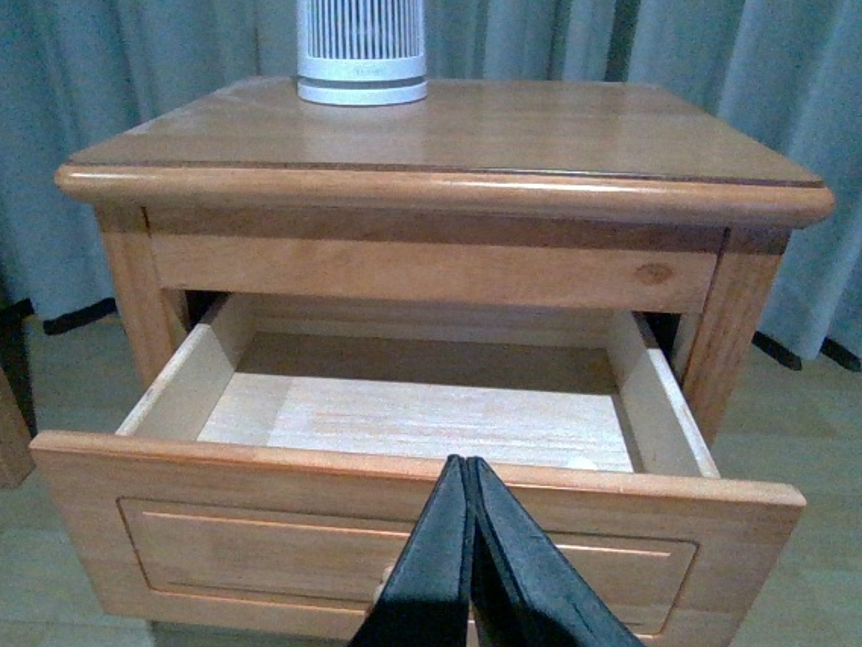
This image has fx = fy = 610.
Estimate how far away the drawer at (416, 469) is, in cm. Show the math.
Real size ≈ 37.9 cm
Edge pixels: (37, 437), (803, 503)
Size in pixels = √((803 − 37)² + (503 − 437)²) = 769 px
Distance from the camera = focal length × real size / size in pixels = 610 × 37.9 / 769 = 30.1 cm
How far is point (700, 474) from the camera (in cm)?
33.2
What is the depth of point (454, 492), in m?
0.088
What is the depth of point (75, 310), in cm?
116.6
